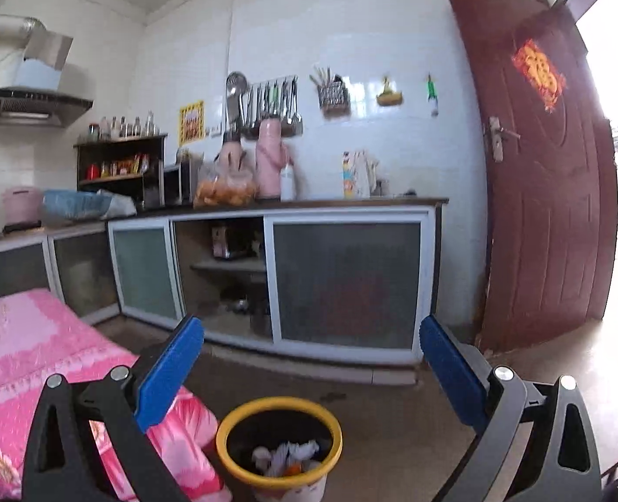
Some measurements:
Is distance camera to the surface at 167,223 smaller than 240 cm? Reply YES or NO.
YES
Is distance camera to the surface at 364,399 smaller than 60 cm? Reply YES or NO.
NO
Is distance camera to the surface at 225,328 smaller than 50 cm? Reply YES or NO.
NO
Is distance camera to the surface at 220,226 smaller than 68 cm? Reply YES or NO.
NO
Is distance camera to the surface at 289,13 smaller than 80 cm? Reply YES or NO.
NO
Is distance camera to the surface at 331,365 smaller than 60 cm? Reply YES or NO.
NO
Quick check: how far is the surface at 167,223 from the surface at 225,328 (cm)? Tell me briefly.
Close to 58.5 cm.
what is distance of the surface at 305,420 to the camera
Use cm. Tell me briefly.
Around 57.4 cm.
